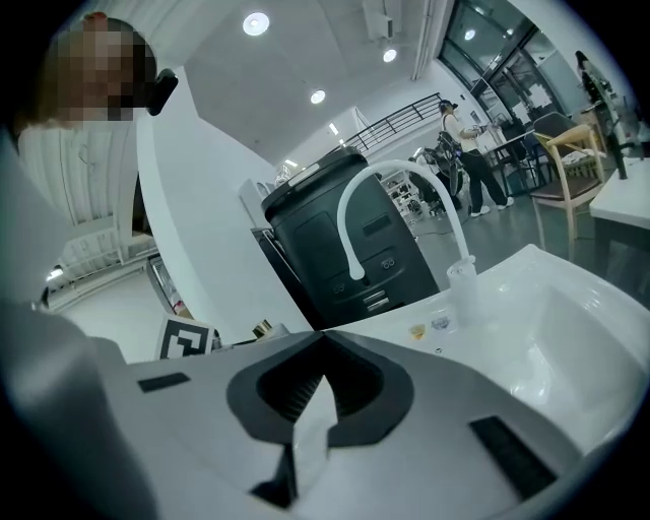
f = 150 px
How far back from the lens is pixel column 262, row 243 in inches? About 38.7 in.
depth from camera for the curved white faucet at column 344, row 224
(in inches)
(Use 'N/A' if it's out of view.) About 11.1 in.
